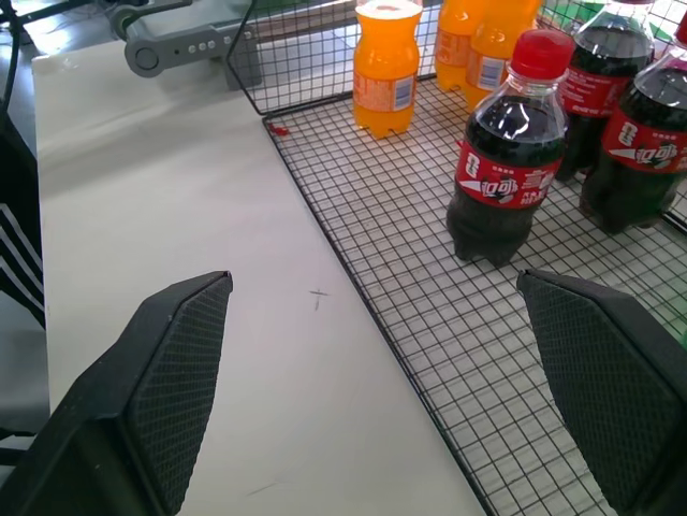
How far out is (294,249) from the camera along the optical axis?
337 millimetres

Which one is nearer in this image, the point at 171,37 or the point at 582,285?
the point at 582,285

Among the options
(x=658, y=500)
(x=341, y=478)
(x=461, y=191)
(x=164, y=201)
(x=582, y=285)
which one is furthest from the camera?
(x=164, y=201)

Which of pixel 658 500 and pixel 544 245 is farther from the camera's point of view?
pixel 544 245

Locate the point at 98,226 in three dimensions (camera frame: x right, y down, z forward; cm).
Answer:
(-20.7, -2.6, 36.2)

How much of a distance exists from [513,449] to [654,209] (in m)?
0.214

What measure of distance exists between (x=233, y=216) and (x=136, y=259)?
8.4 cm

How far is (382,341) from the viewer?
0.928 feet

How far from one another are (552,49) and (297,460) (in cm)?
25.8

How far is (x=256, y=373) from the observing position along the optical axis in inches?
10.60

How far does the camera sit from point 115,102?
49.6 cm

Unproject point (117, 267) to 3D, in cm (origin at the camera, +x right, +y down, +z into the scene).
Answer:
(-17.3, 0.8, 33.1)

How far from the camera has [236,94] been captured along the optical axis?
19.60 inches

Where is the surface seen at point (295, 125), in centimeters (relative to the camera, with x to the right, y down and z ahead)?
(-4.6, -14.1, 45.3)

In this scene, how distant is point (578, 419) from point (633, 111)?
27.1cm

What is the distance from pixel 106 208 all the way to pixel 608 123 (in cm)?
40.8

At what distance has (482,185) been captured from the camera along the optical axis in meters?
0.268

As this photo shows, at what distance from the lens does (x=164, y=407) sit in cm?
6.6

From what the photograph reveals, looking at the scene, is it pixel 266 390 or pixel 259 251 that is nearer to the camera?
pixel 266 390

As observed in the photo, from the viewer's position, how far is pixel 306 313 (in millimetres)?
298

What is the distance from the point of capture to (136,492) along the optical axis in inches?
2.44

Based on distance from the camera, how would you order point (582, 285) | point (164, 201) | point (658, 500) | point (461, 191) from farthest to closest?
point (164, 201) → point (461, 191) → point (582, 285) → point (658, 500)

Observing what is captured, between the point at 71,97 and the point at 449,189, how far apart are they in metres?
0.461
